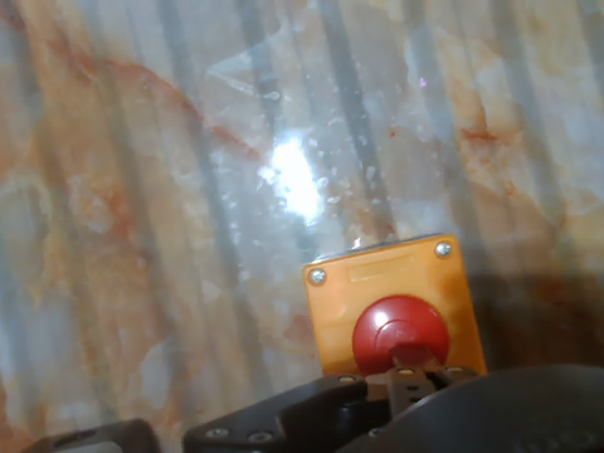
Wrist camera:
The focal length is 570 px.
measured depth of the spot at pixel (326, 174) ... 32.4 cm
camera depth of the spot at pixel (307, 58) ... 32.5 cm
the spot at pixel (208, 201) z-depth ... 33.1 cm
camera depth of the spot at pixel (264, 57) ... 32.8 cm
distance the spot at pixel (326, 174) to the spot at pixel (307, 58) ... 6.7 cm
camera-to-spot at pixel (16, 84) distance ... 34.4 cm
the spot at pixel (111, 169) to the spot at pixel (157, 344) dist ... 10.6 cm
